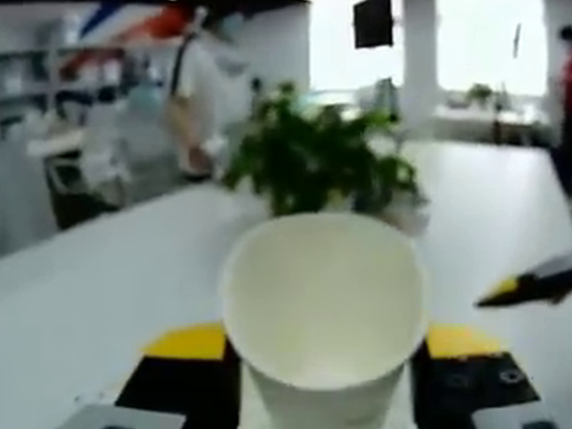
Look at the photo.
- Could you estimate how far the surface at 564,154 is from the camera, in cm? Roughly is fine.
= 243
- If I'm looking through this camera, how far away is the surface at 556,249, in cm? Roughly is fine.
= 66
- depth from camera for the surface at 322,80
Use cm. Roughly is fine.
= 573
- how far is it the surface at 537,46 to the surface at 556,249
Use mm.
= 4706
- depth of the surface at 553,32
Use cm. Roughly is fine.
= 358
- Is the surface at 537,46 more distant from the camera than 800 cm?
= Nope
